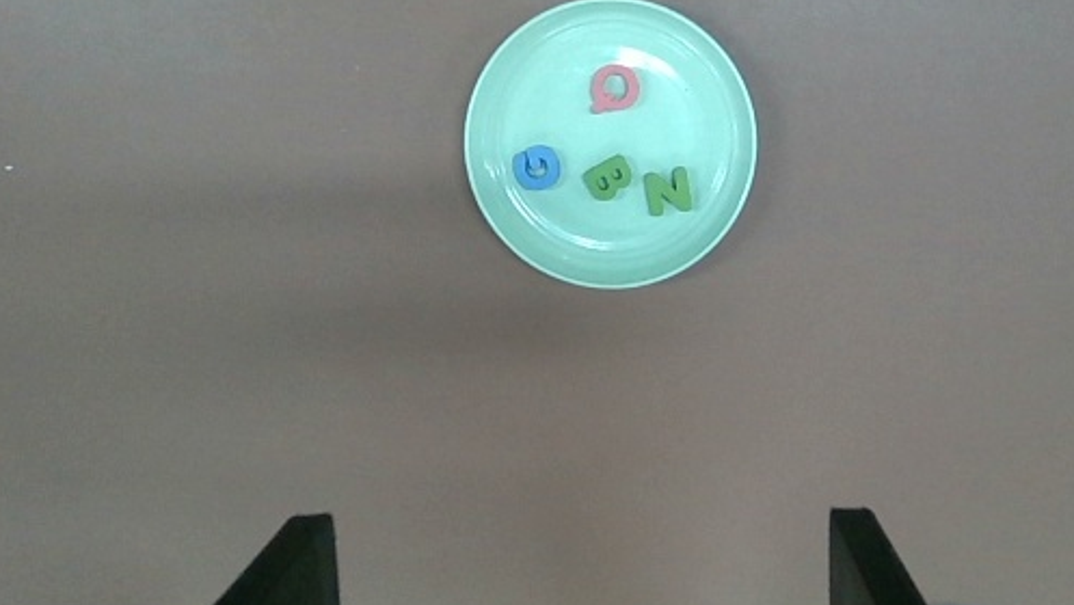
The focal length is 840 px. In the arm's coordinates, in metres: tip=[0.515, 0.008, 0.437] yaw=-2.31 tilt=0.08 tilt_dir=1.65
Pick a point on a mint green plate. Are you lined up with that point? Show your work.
Mint green plate: at (612, 132)
Going straight down, the gripper lands at: (651, 197)
Gap right in the picture ≈ -0.026 m
Gap up in the picture ≈ 0.045 m
Picture right, in the arm's axes = (cos(yaw), sin(yaw)) = (cos(-2.31), sin(-2.31)) = (-0.674, -0.739)
Picture up, in the arm's axes = (-sin(yaw), cos(yaw)) = (0.739, -0.674)
Move = gap right * picture right + gap up * picture up = -0.026 * (-0.674, -0.739) + 0.045 * (0.739, -0.674) = (0.051, -0.011) m
New position = tip + move = (0.515, 0.008) + (0.051, -0.011) = (0.566, -0.003) m
Length of the move = sqrt(0.051^2 + (-0.011)^2) = 0.052 m
Lined up (within 0.02 m)? 0.052 >= 0.02, so no
